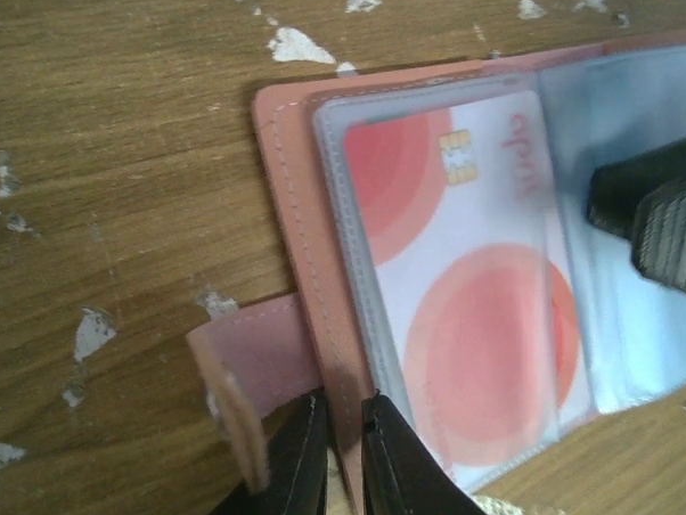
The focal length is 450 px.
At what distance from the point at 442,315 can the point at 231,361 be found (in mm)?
47

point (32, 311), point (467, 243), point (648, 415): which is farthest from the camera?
point (648, 415)

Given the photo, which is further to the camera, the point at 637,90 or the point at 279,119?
the point at 637,90

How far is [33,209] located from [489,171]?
0.09 metres

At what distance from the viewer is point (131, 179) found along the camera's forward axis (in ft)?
0.27

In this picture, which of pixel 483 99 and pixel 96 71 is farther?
pixel 483 99

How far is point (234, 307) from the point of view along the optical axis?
3.61 inches

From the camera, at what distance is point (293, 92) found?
0.09 metres

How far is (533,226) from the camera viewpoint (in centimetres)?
11.0

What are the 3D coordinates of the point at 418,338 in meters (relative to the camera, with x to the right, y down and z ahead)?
(0.017, 0.018, 0.099)

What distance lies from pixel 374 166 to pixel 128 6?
0.06 m

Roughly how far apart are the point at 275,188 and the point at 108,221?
32 mm

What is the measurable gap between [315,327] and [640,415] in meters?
0.12

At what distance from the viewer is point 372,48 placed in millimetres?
101

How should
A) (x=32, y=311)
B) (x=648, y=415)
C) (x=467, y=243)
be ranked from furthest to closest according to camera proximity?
(x=648, y=415) > (x=467, y=243) > (x=32, y=311)

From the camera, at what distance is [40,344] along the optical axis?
7.9 centimetres

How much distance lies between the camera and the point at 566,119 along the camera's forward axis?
0.11 meters

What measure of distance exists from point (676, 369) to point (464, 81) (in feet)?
0.35

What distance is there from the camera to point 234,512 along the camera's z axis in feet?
0.17

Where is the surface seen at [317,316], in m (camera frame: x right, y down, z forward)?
(-0.005, 0.012, 0.094)

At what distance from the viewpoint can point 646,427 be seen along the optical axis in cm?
14.4

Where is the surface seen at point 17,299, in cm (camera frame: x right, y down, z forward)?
(-5.7, 0.7, 7.7)
